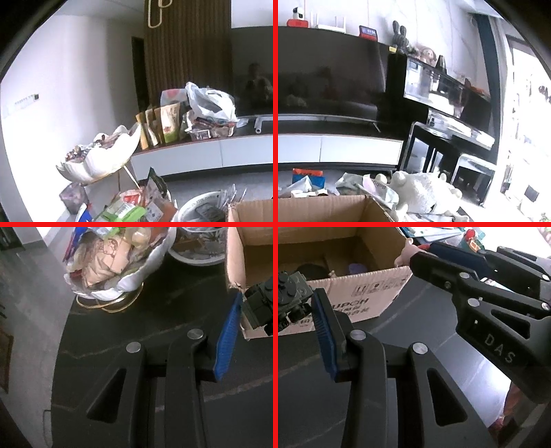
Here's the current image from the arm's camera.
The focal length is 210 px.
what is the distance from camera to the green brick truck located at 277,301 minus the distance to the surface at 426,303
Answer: -23.1 cm
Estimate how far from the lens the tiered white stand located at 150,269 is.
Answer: 28.9 cm
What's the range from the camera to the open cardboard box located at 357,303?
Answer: 25.7 cm
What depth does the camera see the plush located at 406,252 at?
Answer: 14.4 cm
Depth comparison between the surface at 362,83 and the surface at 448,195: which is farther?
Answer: the surface at 362,83
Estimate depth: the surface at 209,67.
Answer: 109.9 cm
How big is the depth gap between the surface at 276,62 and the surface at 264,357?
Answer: 79.6 cm
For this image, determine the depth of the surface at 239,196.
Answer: 45.0 cm
